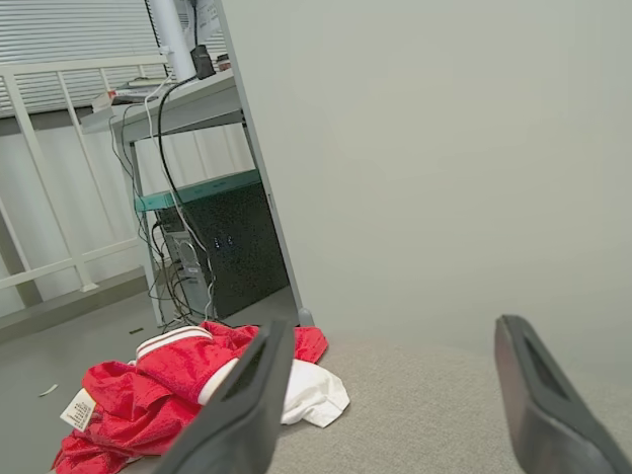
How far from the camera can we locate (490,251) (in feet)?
2.43

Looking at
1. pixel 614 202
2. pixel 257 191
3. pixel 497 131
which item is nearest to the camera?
pixel 614 202

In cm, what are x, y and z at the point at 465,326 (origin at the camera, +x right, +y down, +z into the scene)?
(25.4, 15.3, 82.0)

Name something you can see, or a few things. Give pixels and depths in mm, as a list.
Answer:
- garment (155, 395): 426 mm

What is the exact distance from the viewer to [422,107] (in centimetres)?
76.3

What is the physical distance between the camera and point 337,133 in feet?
2.98

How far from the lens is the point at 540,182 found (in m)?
0.66

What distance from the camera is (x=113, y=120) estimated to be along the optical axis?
64.46 inches

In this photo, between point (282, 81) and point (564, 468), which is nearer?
point (564, 468)

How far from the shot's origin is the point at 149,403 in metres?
0.42

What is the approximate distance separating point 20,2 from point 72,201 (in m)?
0.90

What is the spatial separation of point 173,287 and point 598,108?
1.80 m

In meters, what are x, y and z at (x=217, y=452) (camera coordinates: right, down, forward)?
(-0.015, 0.033, 0.075)

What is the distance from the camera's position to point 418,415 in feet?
1.28

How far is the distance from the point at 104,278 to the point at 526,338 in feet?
9.74

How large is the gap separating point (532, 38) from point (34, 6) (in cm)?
255.3

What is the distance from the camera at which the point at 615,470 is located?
63 mm
